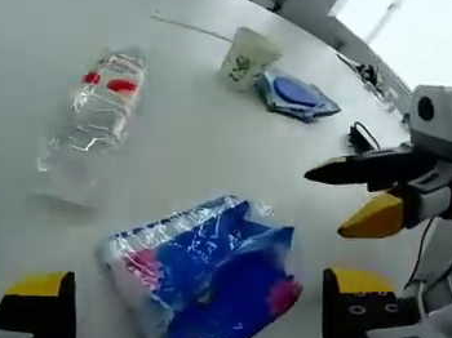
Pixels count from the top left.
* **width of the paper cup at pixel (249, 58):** 6 cm
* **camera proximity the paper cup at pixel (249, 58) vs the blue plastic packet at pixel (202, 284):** the blue plastic packet
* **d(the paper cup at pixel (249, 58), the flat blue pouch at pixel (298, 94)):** 17 cm
